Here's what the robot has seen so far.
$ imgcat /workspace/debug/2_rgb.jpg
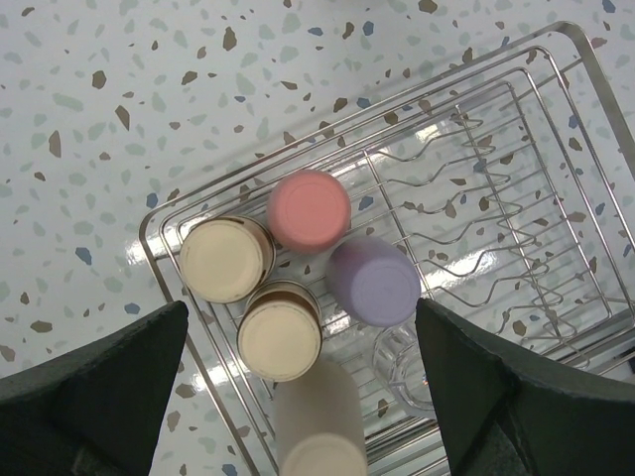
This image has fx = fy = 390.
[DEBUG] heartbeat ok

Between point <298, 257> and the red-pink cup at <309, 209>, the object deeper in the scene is point <298, 257>.
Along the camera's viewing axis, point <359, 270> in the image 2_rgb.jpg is 11.1 inches out.
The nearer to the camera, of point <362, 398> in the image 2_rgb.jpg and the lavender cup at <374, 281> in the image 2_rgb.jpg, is the lavender cup at <374, 281> in the image 2_rgb.jpg.
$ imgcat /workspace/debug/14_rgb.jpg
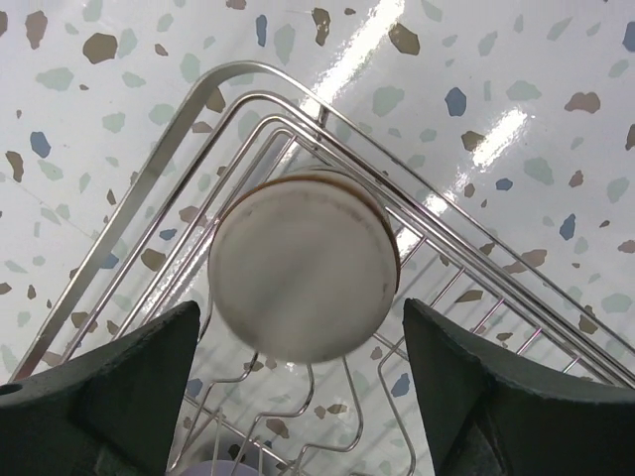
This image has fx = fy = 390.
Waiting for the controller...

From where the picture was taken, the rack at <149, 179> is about 5.1 inches away.
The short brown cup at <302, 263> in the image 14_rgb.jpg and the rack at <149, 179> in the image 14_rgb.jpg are 2.3 inches apart.
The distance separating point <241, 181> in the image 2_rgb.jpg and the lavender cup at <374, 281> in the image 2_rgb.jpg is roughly 7.8 inches.
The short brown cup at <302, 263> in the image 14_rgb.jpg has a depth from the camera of 5.1 inches.
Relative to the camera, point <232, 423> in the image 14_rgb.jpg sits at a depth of 11.0 inches.
